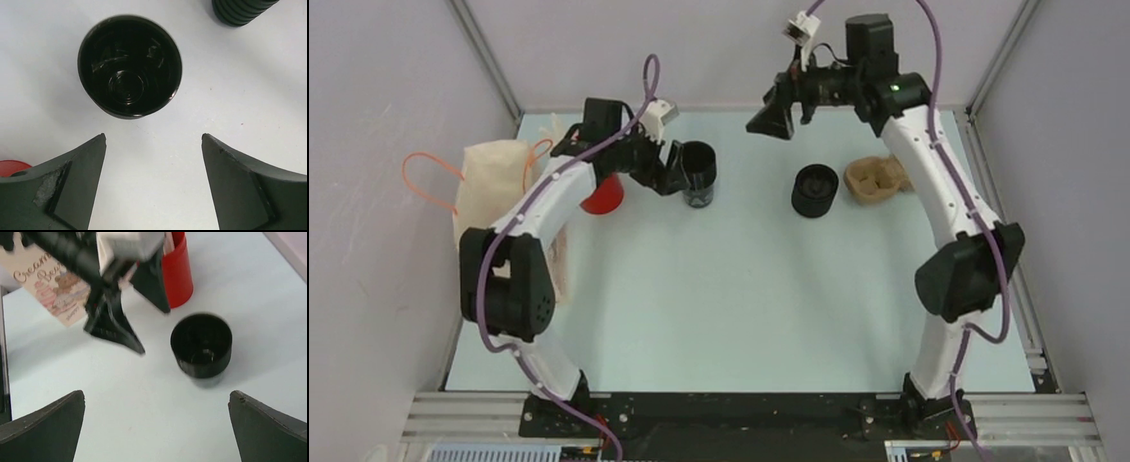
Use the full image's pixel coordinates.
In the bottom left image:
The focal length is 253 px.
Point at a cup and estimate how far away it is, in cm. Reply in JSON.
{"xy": [201, 346], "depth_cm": 44.6}
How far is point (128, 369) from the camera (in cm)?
53.8
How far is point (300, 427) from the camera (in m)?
0.090
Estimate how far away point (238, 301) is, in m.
0.541
